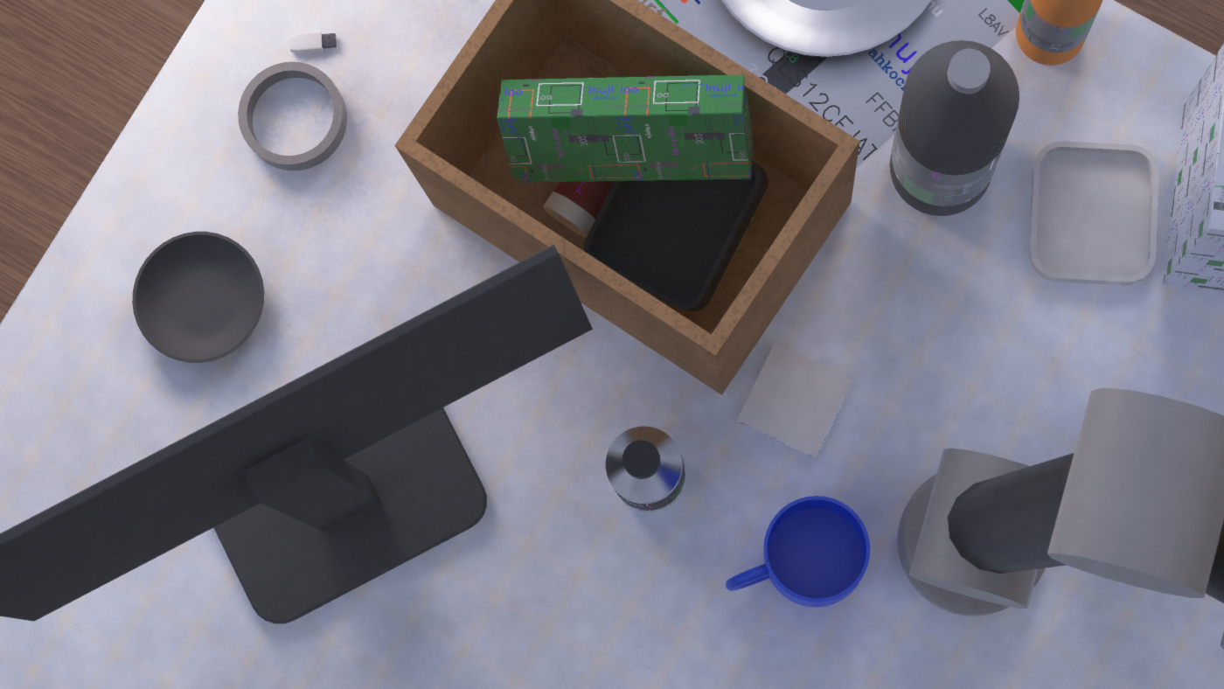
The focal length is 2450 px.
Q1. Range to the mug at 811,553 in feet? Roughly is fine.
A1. about 7 ft

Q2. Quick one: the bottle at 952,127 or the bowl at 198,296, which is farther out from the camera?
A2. the bowl

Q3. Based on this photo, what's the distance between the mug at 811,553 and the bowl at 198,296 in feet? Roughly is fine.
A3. about 2 ft

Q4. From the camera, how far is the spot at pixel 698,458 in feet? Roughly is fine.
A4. about 7 ft

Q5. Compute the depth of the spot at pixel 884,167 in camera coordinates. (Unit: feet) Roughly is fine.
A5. about 7 ft

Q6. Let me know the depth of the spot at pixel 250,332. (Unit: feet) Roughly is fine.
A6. about 7 ft

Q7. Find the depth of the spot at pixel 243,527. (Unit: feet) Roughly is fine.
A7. about 7 ft

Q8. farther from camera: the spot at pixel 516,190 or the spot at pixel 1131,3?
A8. the spot at pixel 1131,3

